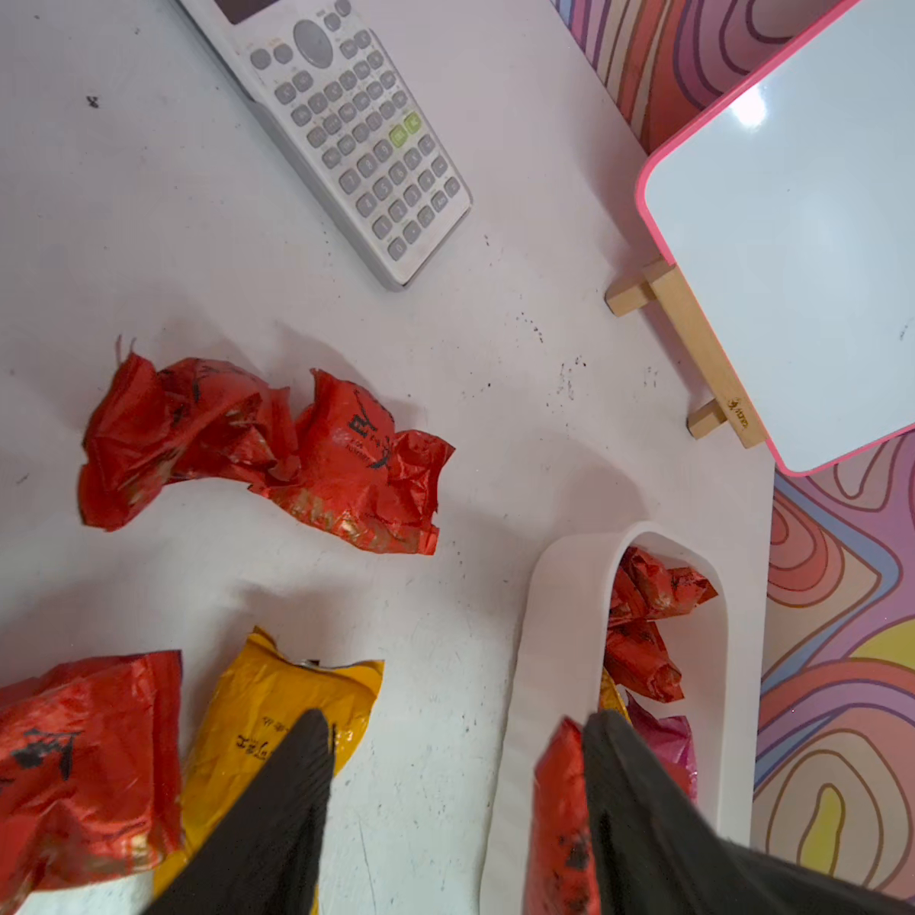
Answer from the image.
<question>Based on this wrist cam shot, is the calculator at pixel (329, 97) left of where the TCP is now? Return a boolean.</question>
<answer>true</answer>
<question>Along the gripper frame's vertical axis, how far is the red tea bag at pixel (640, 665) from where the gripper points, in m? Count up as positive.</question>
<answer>-0.176</answer>
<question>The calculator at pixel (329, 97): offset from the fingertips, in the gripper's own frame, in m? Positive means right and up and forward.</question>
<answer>-0.057, +0.117, +0.211</answer>
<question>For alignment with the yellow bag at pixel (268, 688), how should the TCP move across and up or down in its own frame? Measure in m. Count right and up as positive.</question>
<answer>-0.067, -0.065</answer>
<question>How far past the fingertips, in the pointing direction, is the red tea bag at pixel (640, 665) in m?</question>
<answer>0.173</answer>
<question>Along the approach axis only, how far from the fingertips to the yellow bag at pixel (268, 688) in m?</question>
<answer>0.065</answer>
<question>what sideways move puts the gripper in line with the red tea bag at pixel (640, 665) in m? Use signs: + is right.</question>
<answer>+0.119</answer>
